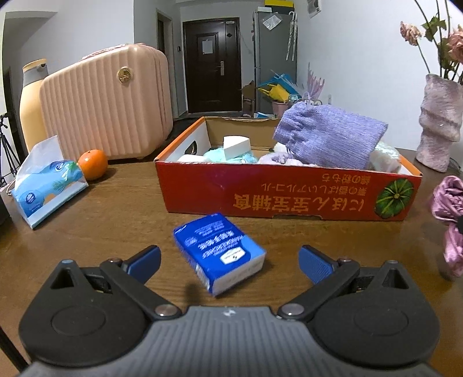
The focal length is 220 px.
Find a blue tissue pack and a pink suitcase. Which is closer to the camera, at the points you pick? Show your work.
Blue tissue pack: pixel (220, 249), depth ≈ 17.4 cm
Pink suitcase: pixel (107, 101), depth ≈ 33.6 cm
Comparison: 17.4 < 33.6
Answer: blue tissue pack
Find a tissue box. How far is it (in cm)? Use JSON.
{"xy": [46, 186], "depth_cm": 24.5}
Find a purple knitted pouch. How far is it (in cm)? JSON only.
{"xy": [330, 139], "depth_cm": 22.6}
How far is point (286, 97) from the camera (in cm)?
223.7
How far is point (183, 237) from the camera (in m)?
0.190
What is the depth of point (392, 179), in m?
0.194
